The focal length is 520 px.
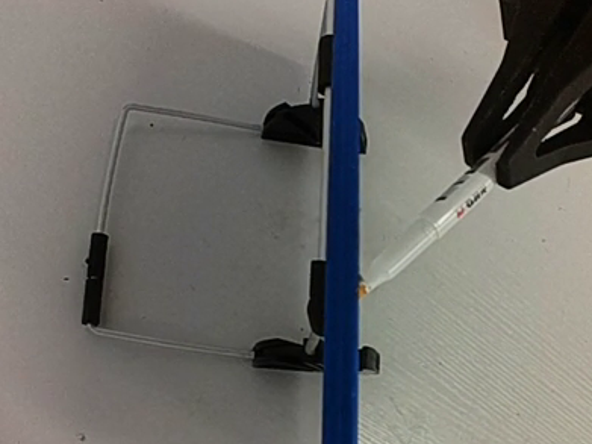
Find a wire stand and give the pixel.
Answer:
[108,235]

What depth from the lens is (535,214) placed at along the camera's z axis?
0.387 meters

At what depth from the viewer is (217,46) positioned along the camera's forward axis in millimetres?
386

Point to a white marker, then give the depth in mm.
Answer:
(432, 218), 161 mm

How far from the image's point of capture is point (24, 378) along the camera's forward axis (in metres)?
0.261

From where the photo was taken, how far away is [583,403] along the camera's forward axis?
0.326 metres

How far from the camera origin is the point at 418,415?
300 millimetres

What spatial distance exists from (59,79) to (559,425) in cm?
44.2

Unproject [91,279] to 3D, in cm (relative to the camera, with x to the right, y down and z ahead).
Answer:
(-12.1, 3.3, 28.8)

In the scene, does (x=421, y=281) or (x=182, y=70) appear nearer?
(x=421, y=281)

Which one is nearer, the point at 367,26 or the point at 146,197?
the point at 146,197

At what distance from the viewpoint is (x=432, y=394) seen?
0.308 meters

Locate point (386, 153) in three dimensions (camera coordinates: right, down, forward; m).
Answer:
(0.067, -0.051, 0.377)

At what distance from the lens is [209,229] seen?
0.323 metres

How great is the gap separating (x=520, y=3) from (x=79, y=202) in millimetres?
272

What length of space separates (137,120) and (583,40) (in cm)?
28.5

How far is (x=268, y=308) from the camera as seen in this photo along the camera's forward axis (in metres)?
0.311

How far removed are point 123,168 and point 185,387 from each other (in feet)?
0.479

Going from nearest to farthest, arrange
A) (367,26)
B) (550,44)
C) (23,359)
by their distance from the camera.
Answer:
1. (550,44)
2. (23,359)
3. (367,26)
